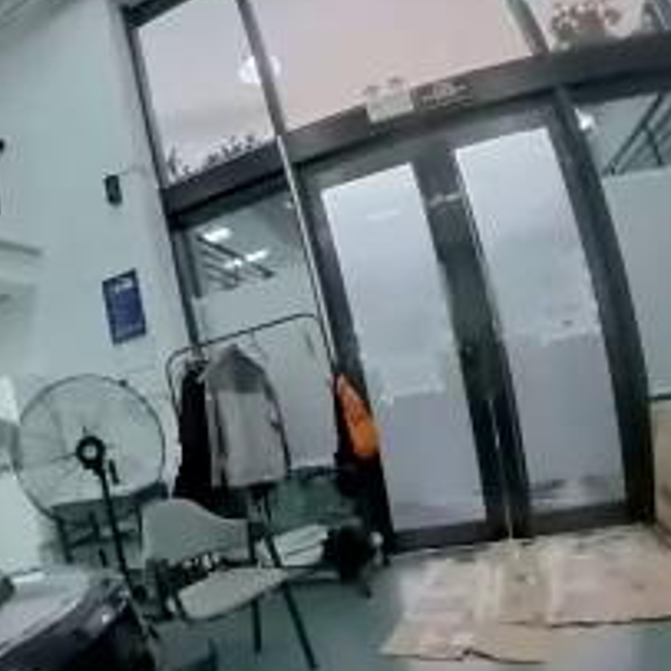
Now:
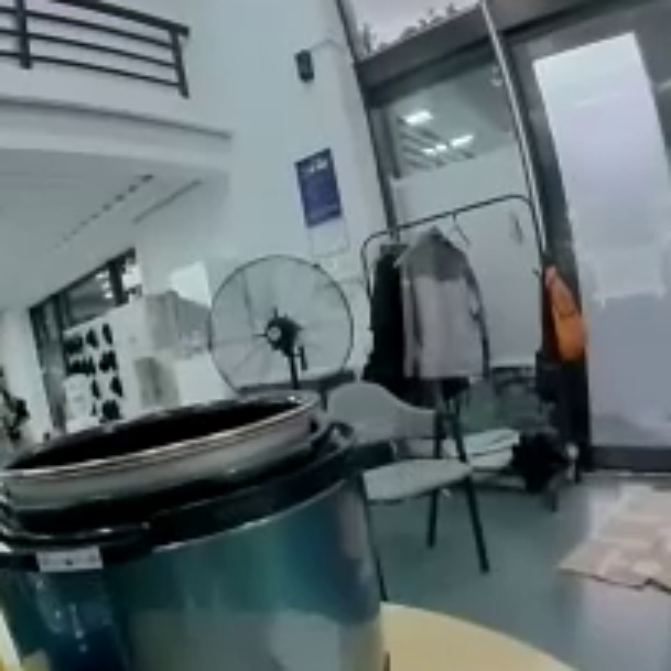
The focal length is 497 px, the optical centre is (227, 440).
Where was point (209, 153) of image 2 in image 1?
[18, 269]
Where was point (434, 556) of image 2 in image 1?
[264, 661]
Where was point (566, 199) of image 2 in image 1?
[352, 313]
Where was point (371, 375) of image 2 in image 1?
[182, 488]
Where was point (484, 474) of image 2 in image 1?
[299, 572]
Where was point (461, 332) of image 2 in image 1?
[263, 441]
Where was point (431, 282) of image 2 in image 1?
[233, 396]
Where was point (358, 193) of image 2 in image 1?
[162, 312]
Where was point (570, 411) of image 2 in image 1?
[370, 503]
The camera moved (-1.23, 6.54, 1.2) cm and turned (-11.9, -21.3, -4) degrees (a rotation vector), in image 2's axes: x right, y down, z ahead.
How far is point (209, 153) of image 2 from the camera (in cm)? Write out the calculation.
Same point in image 1: (18, 269)
Lens distortion: too large to triangulate
Depth by eye ~ 332.7 cm
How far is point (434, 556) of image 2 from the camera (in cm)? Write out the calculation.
Same point in image 1: (264, 661)
Lens distortion: too large to triangulate
Depth by eye ~ 203.3 cm
